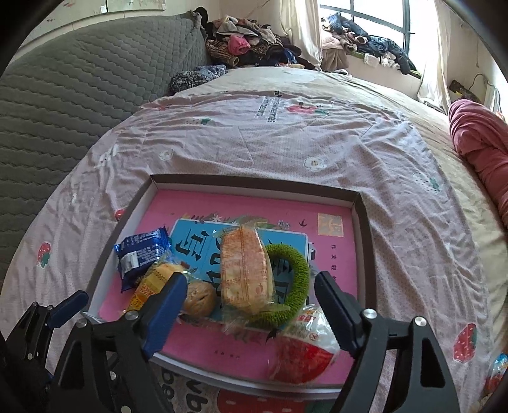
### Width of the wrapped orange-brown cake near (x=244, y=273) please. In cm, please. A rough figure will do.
Somewhere near 4 centimeters.

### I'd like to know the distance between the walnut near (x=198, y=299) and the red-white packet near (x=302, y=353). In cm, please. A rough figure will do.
Straight line: 10 centimeters.

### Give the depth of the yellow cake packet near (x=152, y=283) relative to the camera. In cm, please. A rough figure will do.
It's roughly 16 centimeters from the lens.

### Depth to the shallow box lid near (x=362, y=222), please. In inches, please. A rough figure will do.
Looks like 8 inches.

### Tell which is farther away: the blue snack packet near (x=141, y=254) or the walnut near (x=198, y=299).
The farther one is the blue snack packet.

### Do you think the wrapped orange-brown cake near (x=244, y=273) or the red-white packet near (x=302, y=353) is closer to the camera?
Going with the red-white packet.

